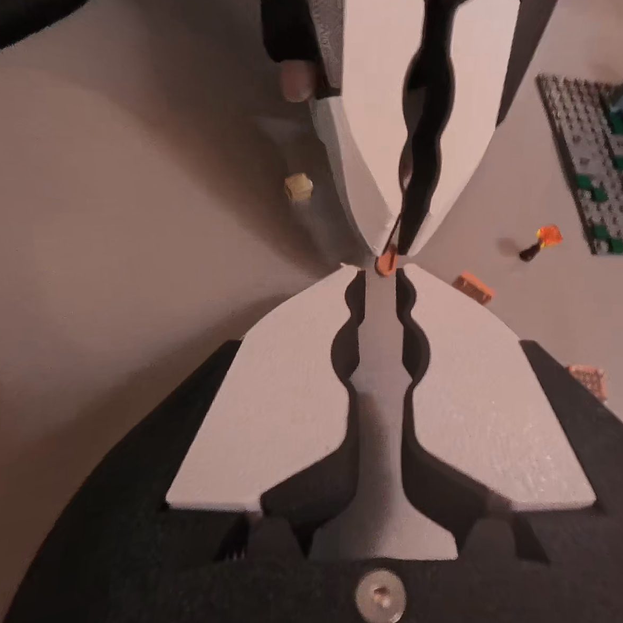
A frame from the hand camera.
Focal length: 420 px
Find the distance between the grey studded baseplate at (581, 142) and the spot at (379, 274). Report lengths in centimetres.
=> 15.5 cm
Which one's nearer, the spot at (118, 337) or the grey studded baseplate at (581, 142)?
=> the spot at (118, 337)
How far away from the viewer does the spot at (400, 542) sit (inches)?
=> 5.9 in
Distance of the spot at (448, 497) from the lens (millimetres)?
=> 67 mm
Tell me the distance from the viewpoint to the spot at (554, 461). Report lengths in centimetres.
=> 6.4 cm
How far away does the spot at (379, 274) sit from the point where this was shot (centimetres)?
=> 18.5 cm
